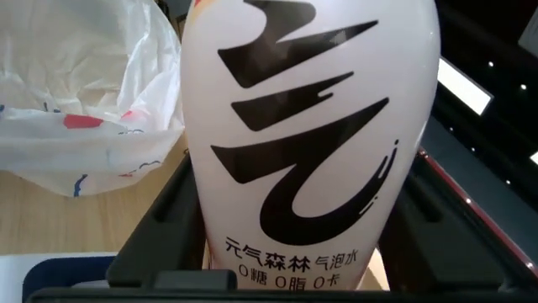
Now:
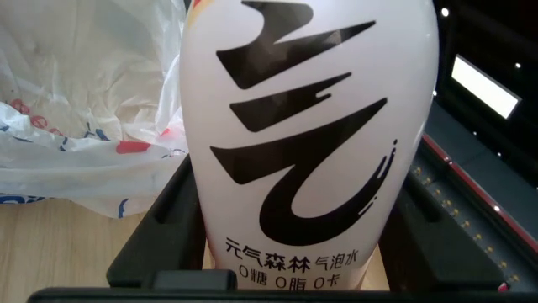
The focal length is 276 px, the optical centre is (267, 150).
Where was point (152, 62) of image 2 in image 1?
[118, 46]
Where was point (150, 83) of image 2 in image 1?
[116, 67]
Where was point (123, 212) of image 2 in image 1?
[80, 191]
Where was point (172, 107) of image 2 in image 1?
[136, 90]
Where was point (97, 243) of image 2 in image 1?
[49, 220]
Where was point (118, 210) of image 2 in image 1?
[74, 189]
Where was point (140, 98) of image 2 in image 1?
[106, 81]
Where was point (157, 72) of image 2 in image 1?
[123, 56]
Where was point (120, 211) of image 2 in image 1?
[76, 190]
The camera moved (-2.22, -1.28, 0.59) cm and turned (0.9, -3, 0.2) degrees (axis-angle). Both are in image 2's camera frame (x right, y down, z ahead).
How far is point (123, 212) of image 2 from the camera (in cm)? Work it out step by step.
In image 1: (80, 191)
Lens distortion: small
Corrected for the turn = (80, 191) rotated by (-0.9, 3, -0.2) degrees = (100, 195)
Parallax in x = 100 − 123 = -23 px
Pixels from centre = 100 − 267 = -167 px
Depth = (focal length × move right − pixels from centre × move ahead) ÷ parallax = (276 × (-2.22) − (-167) × 0.59) ÷ (-23) = (-612.72 − (-98.53)) ÷ (-23) = -514.19 ÷ (-23) = 22.4 cm
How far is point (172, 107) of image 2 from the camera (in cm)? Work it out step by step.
In image 1: (136, 90)
Lens distortion: small
Corrected for the turn = (136, 90) rotated by (-0.9, 3, -0.2) degrees = (153, 96)
Parallax in x = 153 − 172 = -19 px
Pixels from centre = 153 − 267 = -114 px
Depth = (focal length × move right − pixels from centre × move ahead) ÷ parallax = (276 × (-2.22) − (-114) × 0.59) ÷ (-19) = (-612.72 − (-67.26)) ÷ (-19) = -545.46 ÷ (-19) = 28.7 cm
